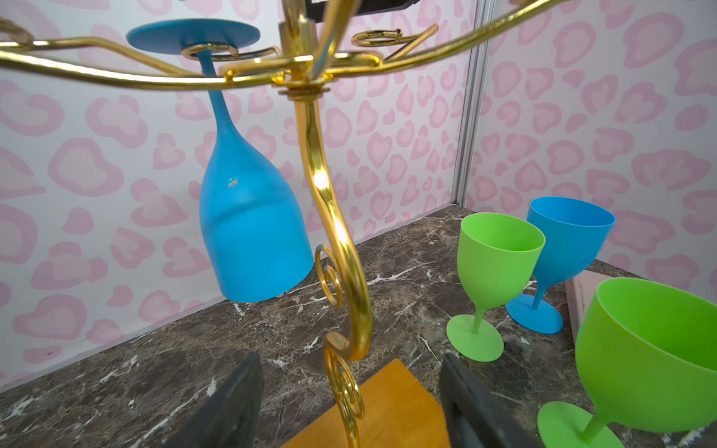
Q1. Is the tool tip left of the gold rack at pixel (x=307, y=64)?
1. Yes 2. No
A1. 2.

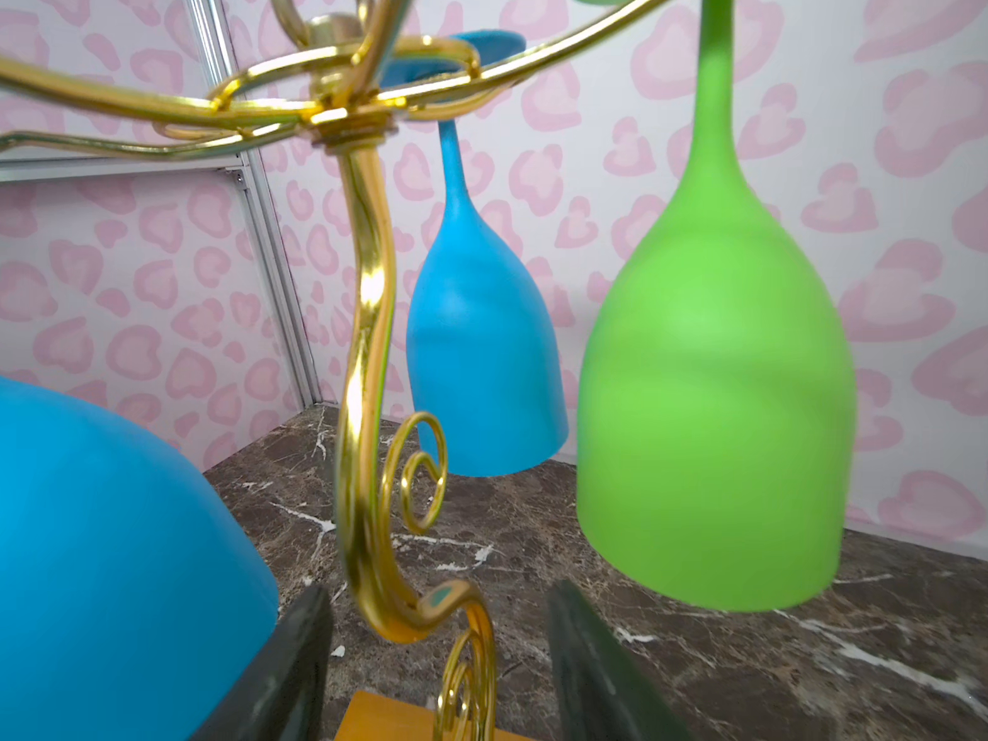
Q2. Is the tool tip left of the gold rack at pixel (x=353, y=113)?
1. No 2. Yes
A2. 1.

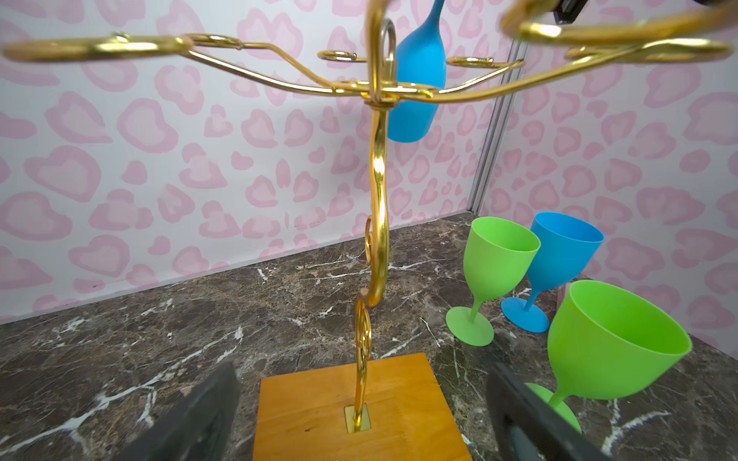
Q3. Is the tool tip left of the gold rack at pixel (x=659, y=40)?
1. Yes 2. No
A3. 1.

